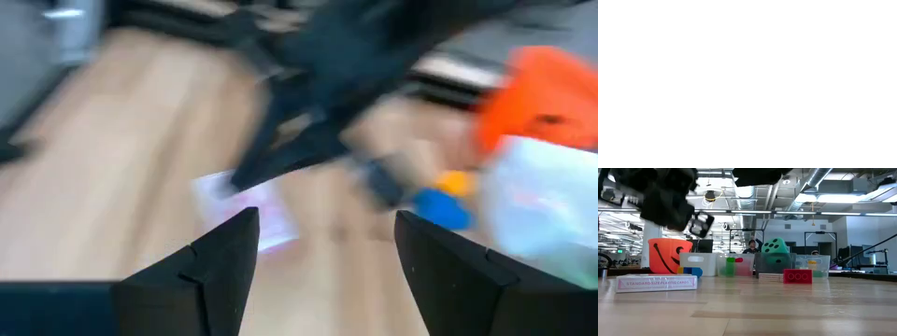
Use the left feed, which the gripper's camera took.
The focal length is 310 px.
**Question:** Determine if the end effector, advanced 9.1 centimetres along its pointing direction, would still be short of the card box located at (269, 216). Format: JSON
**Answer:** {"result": true}

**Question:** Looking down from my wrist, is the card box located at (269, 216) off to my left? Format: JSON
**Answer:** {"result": true}

